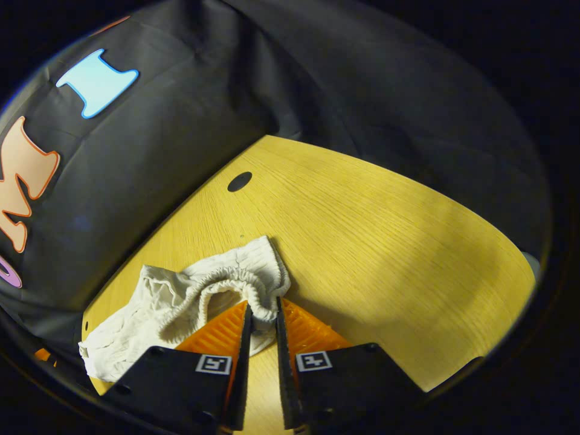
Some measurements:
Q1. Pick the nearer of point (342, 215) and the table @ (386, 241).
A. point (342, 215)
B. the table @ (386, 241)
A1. B

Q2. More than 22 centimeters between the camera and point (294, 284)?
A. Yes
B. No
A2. B

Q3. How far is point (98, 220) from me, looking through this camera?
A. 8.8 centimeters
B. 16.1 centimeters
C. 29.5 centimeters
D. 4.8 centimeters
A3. C

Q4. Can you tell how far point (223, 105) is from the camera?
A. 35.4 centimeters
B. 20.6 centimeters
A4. A

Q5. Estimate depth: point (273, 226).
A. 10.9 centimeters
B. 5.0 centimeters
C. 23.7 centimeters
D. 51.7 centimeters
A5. C

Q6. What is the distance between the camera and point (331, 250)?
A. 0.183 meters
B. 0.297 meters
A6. A

